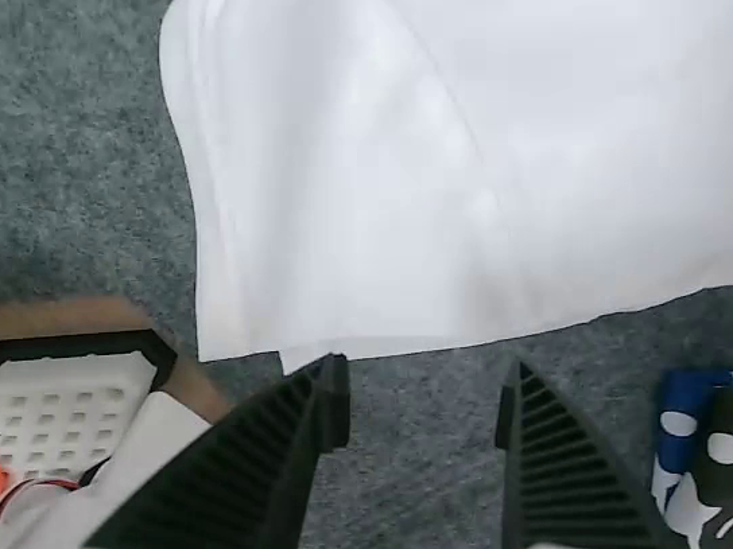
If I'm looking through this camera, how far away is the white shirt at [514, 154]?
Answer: 177 millimetres.
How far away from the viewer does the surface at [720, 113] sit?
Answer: 169 millimetres.
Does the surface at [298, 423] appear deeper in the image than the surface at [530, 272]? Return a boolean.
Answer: False
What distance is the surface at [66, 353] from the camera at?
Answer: 211 millimetres.
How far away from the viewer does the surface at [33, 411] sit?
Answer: 204 millimetres.
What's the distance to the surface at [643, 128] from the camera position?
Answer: 172 millimetres.
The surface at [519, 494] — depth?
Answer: 90 millimetres.
